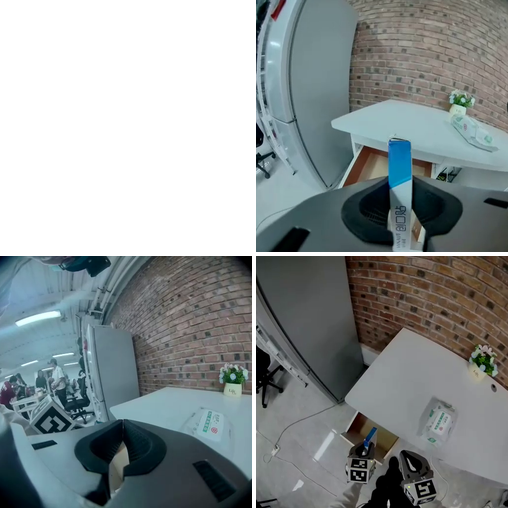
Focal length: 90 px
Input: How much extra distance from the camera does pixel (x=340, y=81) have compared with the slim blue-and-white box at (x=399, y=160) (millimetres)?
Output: about 559 millimetres
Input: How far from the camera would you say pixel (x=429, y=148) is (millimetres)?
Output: about 161 millimetres
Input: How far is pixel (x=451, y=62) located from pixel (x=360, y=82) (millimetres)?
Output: about 764 millimetres
